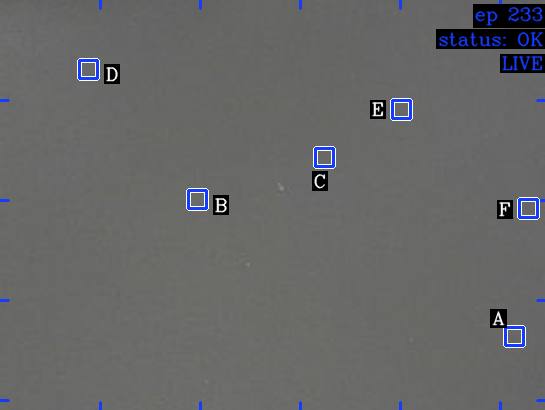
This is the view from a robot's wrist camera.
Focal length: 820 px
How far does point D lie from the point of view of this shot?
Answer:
43.1 cm
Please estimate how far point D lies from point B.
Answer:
8.8 cm
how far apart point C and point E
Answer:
4.5 cm
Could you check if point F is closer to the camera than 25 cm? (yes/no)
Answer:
no
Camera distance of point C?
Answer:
41.1 cm
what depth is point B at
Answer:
41.8 cm
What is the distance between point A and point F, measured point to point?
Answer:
6.4 cm
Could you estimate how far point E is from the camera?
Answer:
40.7 cm
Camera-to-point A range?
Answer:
39.1 cm
